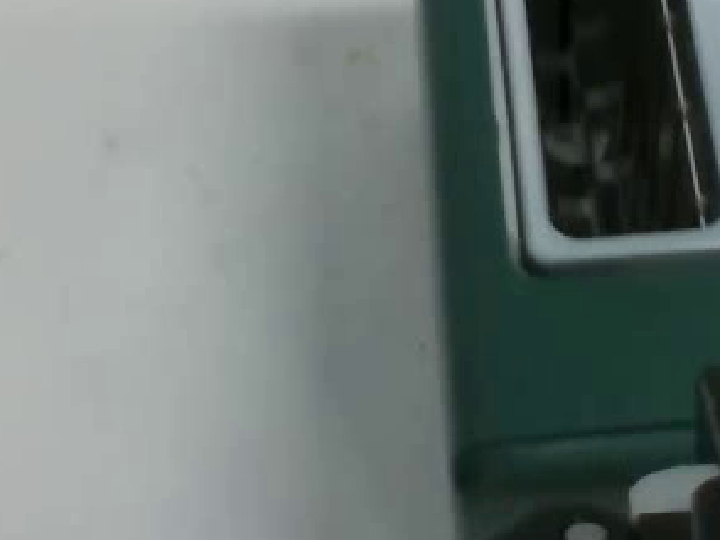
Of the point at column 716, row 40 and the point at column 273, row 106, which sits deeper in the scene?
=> The point at column 273, row 106
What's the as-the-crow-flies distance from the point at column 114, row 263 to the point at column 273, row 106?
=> Roughly 7.6 centimetres
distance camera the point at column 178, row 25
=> Roughly 52.9 centimetres
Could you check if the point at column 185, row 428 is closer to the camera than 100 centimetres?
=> Yes
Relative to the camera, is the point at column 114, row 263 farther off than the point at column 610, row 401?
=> Yes
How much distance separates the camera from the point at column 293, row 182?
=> Roughly 49.1 centimetres
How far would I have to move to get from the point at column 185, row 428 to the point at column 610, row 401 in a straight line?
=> Roughly 20.9 centimetres
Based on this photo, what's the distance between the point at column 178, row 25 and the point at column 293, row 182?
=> Roughly 7.9 centimetres
